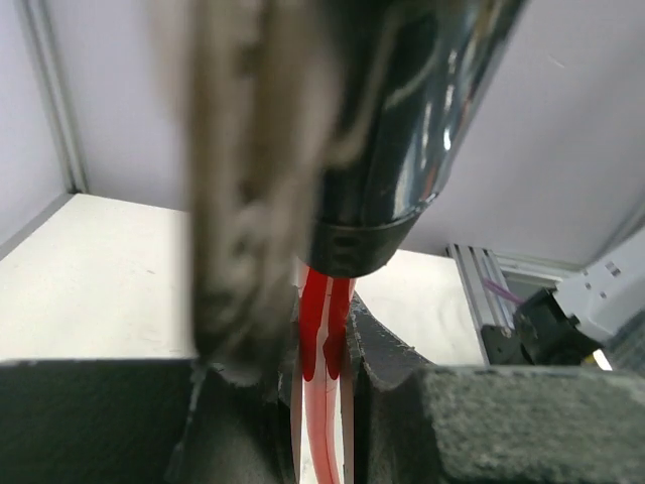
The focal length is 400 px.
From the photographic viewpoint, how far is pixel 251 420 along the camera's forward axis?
5.1 centimetres

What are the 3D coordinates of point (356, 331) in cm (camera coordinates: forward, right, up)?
(9.7, 0.8, -2.1)

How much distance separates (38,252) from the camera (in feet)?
1.91

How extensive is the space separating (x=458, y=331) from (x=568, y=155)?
34.8 cm

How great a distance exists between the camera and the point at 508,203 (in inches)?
28.05

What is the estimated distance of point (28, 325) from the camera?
484mm

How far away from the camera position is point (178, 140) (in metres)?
0.68

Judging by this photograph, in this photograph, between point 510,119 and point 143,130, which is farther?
point 143,130

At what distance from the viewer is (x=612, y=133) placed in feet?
2.03

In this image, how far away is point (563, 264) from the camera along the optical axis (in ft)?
2.56

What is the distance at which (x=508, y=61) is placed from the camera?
567 mm

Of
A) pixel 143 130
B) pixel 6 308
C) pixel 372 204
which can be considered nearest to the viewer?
pixel 372 204

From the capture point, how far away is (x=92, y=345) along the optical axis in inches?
18.79

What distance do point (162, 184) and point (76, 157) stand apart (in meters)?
0.15

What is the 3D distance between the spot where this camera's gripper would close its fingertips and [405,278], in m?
0.54

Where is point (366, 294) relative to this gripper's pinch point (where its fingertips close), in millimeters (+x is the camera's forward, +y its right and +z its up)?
(473, 68, -59)

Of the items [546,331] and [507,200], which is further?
[507,200]

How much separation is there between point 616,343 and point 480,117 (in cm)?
42.2

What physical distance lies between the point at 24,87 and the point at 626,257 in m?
0.82

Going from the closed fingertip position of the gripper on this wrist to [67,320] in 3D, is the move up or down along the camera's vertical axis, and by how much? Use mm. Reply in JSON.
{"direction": "down", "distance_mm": 76}

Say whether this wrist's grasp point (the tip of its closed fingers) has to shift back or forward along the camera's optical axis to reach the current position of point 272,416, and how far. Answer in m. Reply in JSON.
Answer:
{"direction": "back", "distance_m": 0.091}

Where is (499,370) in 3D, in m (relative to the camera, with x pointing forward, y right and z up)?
(0.034, 0.015, -0.011)

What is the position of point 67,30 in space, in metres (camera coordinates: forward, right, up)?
(0.584, -0.383, 0.322)

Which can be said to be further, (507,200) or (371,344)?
(507,200)

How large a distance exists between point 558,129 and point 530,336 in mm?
360

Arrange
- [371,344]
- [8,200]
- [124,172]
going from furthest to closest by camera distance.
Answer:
1. [124,172]
2. [8,200]
3. [371,344]

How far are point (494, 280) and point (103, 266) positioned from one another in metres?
0.65
